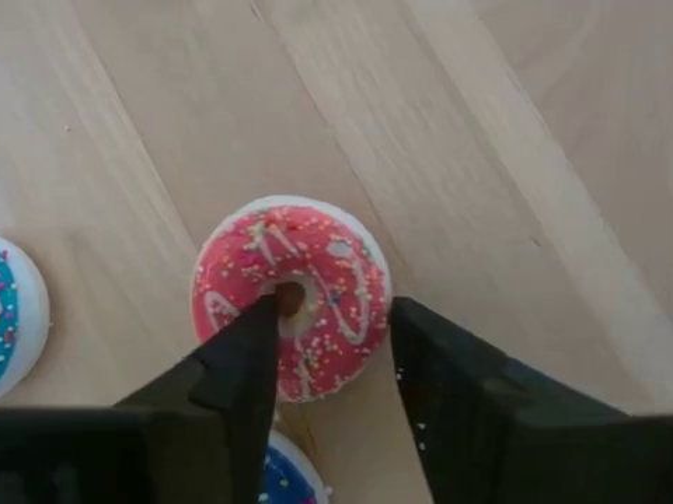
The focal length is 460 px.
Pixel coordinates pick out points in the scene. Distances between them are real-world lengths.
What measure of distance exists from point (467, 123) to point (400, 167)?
0.066 feet

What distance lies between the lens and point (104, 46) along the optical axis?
0.126 metres

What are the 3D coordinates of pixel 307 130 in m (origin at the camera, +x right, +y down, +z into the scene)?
(-0.008, -0.033, 0.122)

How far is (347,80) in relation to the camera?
12.2 cm

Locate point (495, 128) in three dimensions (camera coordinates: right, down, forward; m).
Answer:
(0.040, -0.031, 0.119)

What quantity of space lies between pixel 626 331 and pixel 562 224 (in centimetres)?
2.9

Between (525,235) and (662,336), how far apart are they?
3.9 centimetres

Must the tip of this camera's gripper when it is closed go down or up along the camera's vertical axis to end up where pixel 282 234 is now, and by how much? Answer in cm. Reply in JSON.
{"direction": "up", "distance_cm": 2.2}

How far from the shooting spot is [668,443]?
0.130 feet

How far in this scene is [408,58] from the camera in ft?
0.397

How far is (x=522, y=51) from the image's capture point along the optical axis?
11.9 cm

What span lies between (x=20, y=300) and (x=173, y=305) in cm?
4.1

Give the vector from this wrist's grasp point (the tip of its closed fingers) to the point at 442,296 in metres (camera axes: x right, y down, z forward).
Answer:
(0.027, -0.007, 0.009)

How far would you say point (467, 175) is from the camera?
0.119 m

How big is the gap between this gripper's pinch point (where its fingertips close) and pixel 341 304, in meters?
0.009

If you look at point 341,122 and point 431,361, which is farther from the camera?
point 341,122

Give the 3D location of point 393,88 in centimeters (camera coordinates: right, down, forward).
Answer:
(1.5, -4.3, 12.1)

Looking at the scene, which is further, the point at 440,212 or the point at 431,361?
the point at 440,212

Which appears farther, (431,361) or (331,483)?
(331,483)

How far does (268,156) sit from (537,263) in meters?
0.074

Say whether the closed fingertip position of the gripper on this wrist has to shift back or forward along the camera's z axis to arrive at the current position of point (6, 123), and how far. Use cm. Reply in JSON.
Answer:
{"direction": "forward", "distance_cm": 1.8}

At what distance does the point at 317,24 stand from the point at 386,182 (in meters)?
0.048

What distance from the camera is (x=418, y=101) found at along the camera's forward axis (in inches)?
4.73

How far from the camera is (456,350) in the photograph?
3.10 inches

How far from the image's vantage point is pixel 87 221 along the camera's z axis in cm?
12.5
